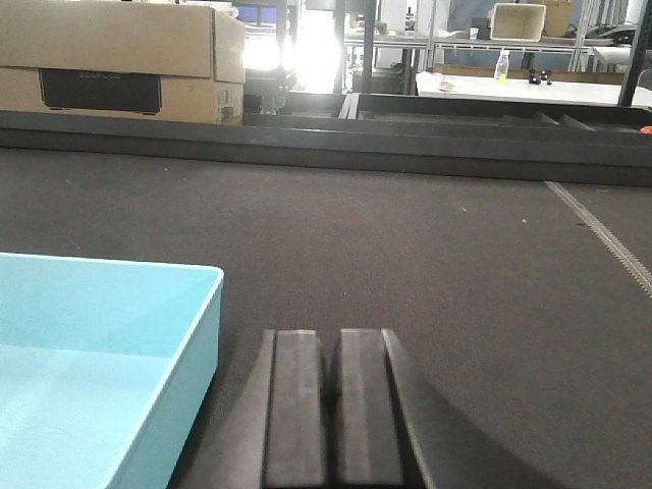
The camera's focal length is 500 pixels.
Q1. Can you tell how far pixel (497,411) is from the camera?
A1. Pixel (497,411) is at a depth of 43.9 cm.

Q2. Pick the farther one: pixel (387,408) or pixel (146,429).
A2. Of pixel (387,408) and pixel (146,429), the one farther from the camera is pixel (146,429).

Q3. Is it pixel (180,121) or pixel (612,451) that's farther from the camera?
A3. Given pixel (180,121) and pixel (612,451), the farther one from the lens is pixel (180,121).

